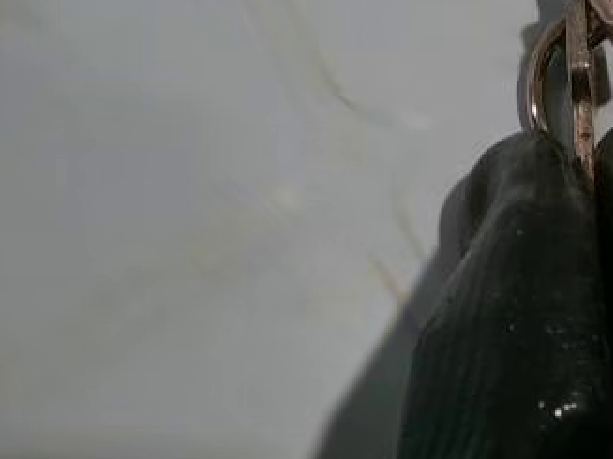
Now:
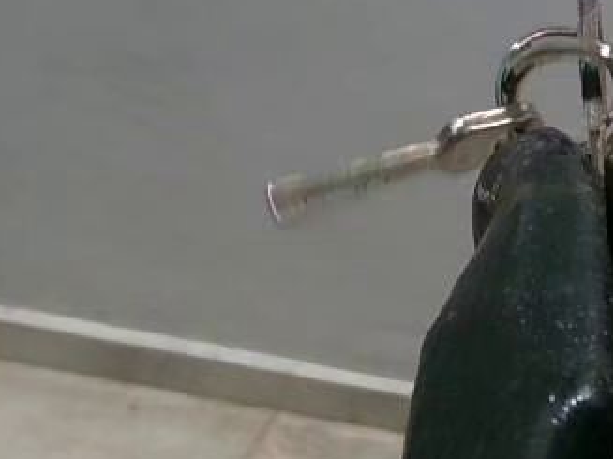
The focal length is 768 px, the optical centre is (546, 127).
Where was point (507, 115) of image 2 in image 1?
moved
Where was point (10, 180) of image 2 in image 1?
out of view
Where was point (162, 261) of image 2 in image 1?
out of view
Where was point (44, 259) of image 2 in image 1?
out of view
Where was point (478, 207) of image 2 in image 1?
on the gripper
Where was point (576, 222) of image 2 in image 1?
on the gripper
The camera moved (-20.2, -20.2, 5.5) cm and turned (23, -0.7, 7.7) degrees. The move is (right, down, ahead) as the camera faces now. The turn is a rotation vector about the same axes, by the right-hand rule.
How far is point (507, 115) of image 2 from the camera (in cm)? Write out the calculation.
Match in image 1: it moved, so can't triangulate
Estimated depth ≈ 12.0 cm
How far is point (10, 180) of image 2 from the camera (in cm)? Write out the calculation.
Match in image 1: out of view, so can't triangulate
Estimated depth ≈ 80.2 cm
